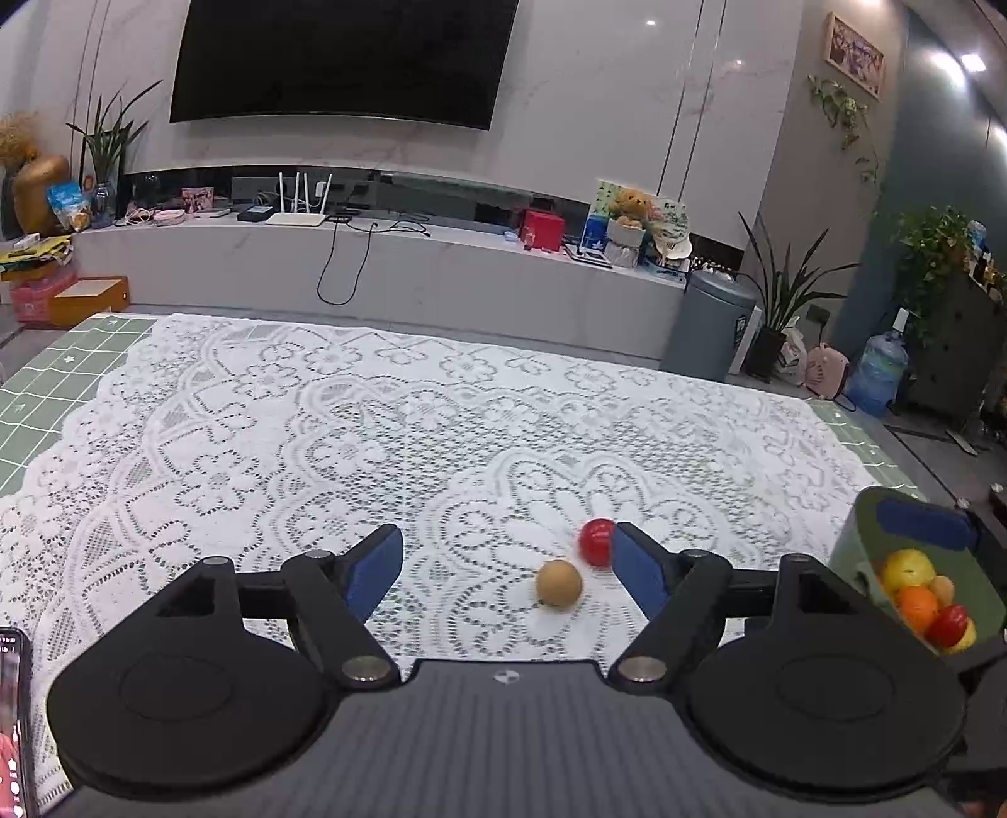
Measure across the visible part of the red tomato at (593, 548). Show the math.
True size ≈ 3.0 cm
Edges: (592, 565), (597, 518)
Size in the image = √((597 - 592)² + (565 - 518)²) = 47 px
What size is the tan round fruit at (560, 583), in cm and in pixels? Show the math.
True size ≈ 2.6 cm
Edges: (535, 583), (582, 583)
Size in the image = 582 - 535 = 47 px
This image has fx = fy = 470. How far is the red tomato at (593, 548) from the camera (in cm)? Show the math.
Distance = focal length · true size / size in the image = 470 · 3.0 / 47 = 30.0 cm
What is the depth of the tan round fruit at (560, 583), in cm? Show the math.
Distance = focal length · true size / size in the image = 470 · 2.6 / 47 = 26.0 cm
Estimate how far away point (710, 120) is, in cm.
145.0
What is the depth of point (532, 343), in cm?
162.3
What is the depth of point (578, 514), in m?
0.326
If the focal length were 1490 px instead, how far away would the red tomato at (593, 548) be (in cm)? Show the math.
Distance = focal length · true size / size in the image = 1490 · 3.0 / 47 = 95.1 cm
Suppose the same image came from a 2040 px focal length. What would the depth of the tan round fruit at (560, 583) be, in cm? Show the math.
Distance = focal length · true size / size in the image = 2040 · 2.6 / 47 = 112.9 cm
